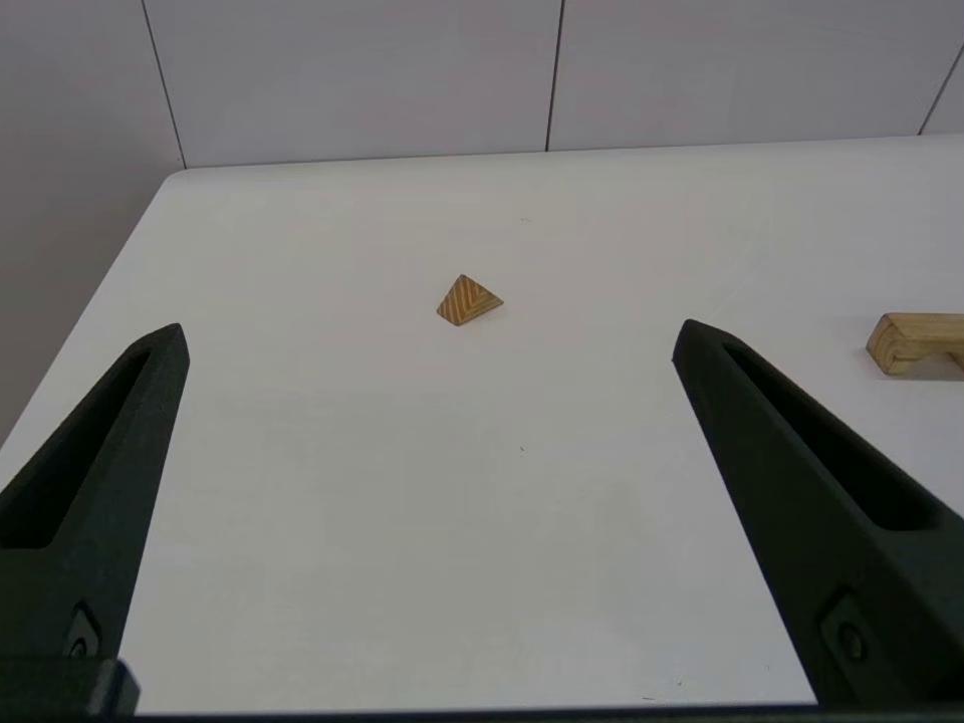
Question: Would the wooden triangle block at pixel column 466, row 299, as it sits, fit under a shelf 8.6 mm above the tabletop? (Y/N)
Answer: N.

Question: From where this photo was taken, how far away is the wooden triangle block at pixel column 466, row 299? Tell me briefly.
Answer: Approximately 470 mm.

